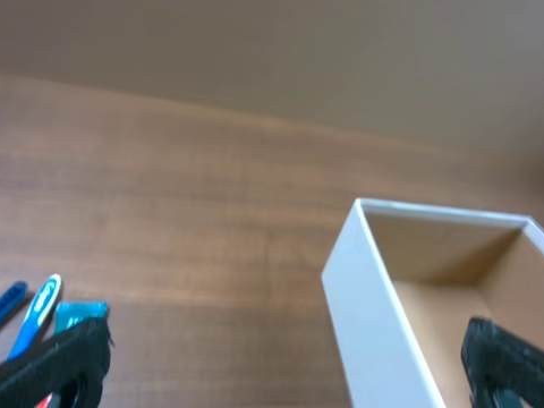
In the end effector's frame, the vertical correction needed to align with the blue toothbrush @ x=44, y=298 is 113 mm down.
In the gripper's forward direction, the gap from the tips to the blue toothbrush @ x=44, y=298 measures 145 mm.
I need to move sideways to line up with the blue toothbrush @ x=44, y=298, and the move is 184 mm to the left.
